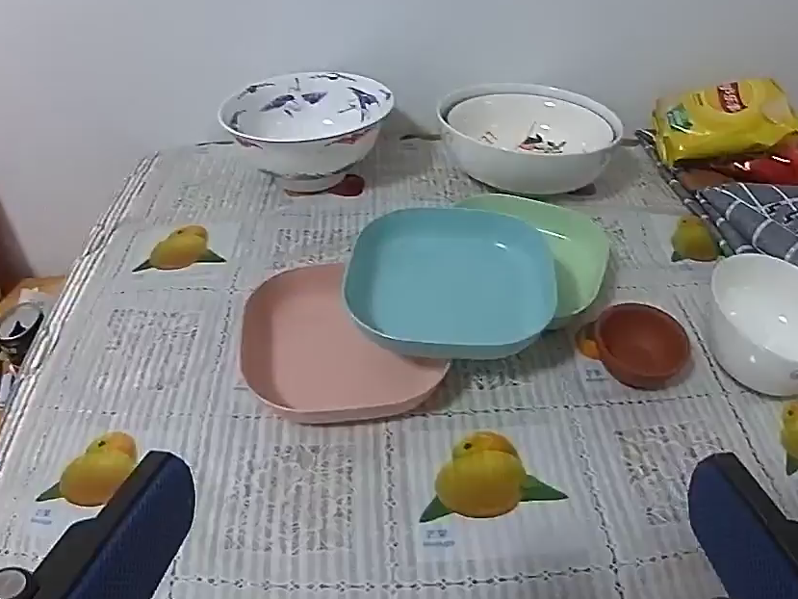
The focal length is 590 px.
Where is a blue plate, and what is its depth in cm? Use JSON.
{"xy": [438, 282], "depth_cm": 42.4}
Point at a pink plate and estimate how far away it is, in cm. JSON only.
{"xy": [304, 356], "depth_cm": 40.3}
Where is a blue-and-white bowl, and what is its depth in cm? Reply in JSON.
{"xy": [267, 117], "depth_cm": 61.2}
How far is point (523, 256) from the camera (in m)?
0.432
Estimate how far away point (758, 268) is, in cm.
42.6
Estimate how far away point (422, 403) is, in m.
0.367
